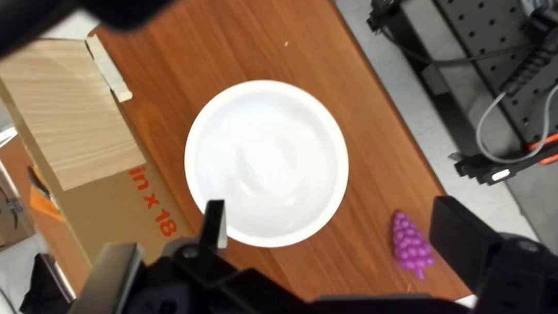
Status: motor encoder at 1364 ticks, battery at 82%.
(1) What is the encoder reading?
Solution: The encoder reading is 1364 ticks.
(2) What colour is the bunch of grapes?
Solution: The bunch of grapes is purple.
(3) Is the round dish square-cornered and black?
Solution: No, it's round and white.
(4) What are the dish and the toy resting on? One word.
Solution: Table
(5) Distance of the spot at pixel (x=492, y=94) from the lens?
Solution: 52.4 centimetres.
